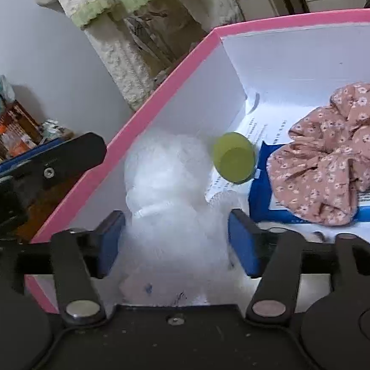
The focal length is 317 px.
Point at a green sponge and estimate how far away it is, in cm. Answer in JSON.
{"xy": [234, 157], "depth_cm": 28.2}
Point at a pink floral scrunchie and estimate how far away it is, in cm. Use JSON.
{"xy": [341, 154], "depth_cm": 18.7}
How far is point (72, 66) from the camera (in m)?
1.41
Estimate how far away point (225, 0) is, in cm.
109.7
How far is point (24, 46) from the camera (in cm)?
124.1
